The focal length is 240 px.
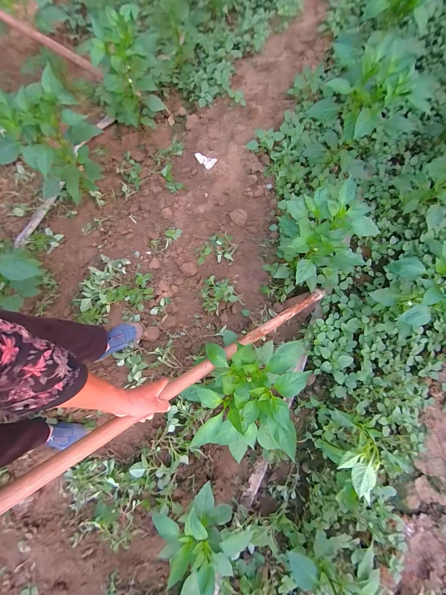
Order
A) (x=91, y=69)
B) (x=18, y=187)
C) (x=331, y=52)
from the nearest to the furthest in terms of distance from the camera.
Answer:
(x=91, y=69) < (x=18, y=187) < (x=331, y=52)

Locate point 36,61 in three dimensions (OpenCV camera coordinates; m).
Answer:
(-0.781, -0.987, 1.006)

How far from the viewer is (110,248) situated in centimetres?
103.8

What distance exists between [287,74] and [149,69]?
0.70 m

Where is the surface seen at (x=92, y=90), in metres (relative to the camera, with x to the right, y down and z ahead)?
(-0.633, -1.008, 1.171)

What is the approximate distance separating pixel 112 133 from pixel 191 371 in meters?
1.31

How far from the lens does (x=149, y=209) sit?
1069mm

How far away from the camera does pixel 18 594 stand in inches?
31.49

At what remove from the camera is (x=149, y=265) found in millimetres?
1024

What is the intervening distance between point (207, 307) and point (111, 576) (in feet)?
3.28

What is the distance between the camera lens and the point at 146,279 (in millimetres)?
1002

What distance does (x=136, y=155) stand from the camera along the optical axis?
113.7cm

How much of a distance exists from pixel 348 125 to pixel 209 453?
1.26 metres

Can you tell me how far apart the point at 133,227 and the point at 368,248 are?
1.09 metres

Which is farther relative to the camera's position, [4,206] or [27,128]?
[4,206]

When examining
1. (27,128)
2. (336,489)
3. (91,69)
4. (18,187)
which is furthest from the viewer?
(18,187)

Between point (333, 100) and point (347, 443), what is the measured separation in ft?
3.90

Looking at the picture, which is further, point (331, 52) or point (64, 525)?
point (331, 52)

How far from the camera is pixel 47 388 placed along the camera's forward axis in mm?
319

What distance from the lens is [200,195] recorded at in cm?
107.3

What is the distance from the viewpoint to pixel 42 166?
75.2cm

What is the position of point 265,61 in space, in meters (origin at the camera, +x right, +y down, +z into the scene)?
(0.227, -1.253, 1.277)

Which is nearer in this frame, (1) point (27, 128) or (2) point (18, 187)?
(1) point (27, 128)
